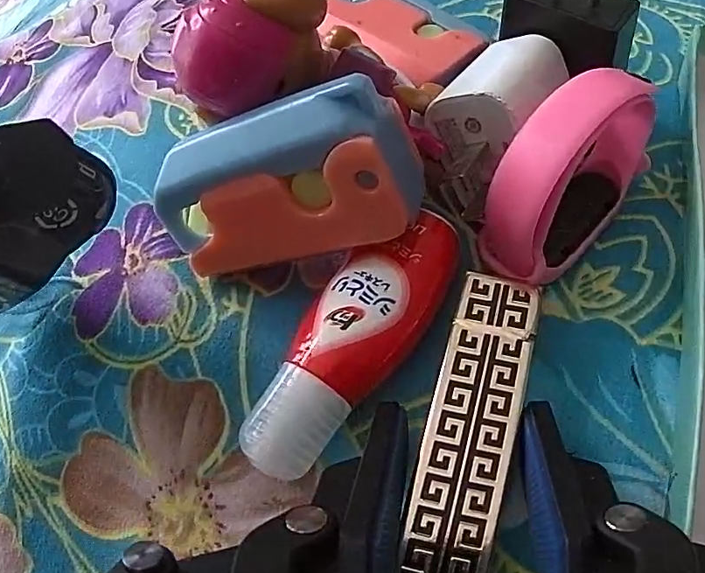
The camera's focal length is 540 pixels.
Of the two, the surface at (247, 298) and the surface at (107, 202), which is closest to the camera? Use a full sentence.
Answer:
In the depth comparison of the surface at (247, 298) and the surface at (107, 202), the closer one is the surface at (107, 202).
What is the depth value of the surface at (469, 213)? A rough figure will do. Use a full sentence.
Answer:
By my estimate, the surface at (469, 213) is 14cm from the camera.
Camera-to-surface at (670, 234) range? A rough figure will do. Use a full sentence.
Answer:
The surface at (670, 234) is at a depth of 14cm.
What is the depth value of the surface at (38, 457)? A rough figure will do. Use a full sentence.
Answer:
The estimated depth of the surface at (38, 457) from the camera is 13cm.
Depth estimate for the surface at (299, 102), please. A rough figure will do. Use a full sentence.
Answer:
From the lens, the surface at (299, 102) is about 11cm away.
Less than 5cm between the lens and the surface at (454, 480)? Write 1 for yes and 0 for no.
Answer:
0
What's the as-the-crow-flies distance from the surface at (38, 457) to the surface at (299, 102)? A rough figure will do. Use a full sentence.
Answer:
Measured in 3D, the distance from the surface at (38, 457) to the surface at (299, 102) is 12cm.
I need the actual distance from the surface at (454, 480) to the surface at (247, 298), not the on-screen one. A rough figure will do. Use a full sentence.
Answer:
As the crow flies, the surface at (454, 480) to the surface at (247, 298) is 8cm.
